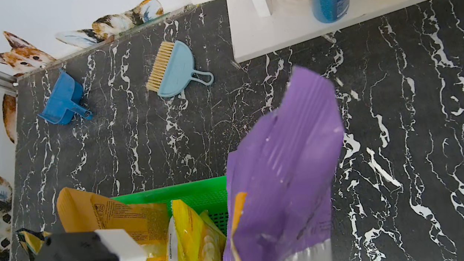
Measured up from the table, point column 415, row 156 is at 0.0 cm.
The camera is 43.9 cm above the table.
